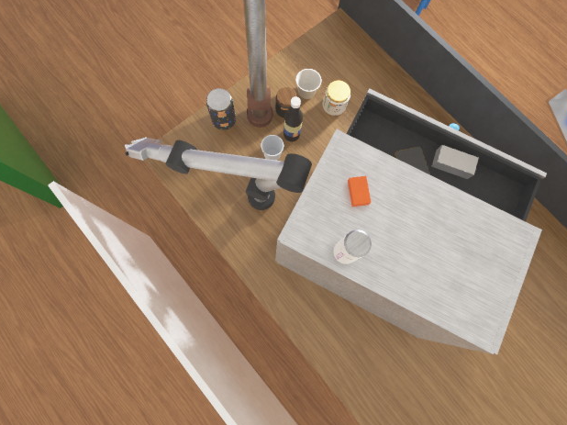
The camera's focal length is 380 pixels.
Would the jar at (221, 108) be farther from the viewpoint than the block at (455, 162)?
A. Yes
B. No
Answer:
A
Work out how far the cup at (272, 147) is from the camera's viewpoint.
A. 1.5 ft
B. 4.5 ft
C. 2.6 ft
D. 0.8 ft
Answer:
B
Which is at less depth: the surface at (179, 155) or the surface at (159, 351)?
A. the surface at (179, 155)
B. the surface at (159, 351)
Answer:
A
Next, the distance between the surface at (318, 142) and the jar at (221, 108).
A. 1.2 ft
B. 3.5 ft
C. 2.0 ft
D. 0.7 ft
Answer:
A
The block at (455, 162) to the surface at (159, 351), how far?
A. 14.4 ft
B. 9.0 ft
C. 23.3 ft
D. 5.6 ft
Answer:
D
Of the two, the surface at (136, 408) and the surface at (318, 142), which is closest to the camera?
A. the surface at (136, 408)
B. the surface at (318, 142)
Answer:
B
